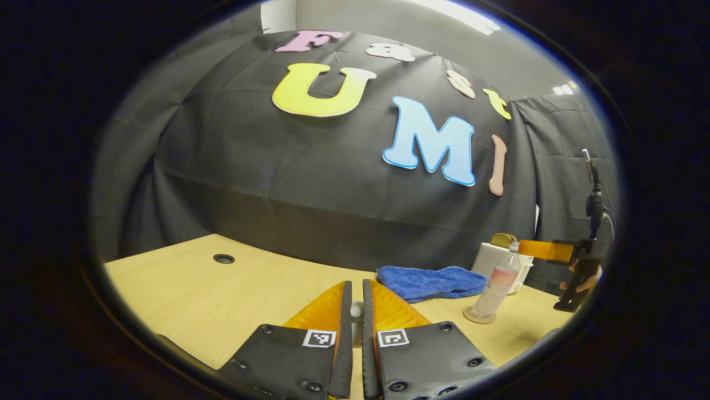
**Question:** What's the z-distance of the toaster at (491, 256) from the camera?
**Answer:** Around 47.7 cm.

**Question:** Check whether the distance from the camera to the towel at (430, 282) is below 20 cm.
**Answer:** No.

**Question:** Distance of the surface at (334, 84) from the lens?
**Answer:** Around 49.9 cm.

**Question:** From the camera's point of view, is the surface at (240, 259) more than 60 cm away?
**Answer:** No.

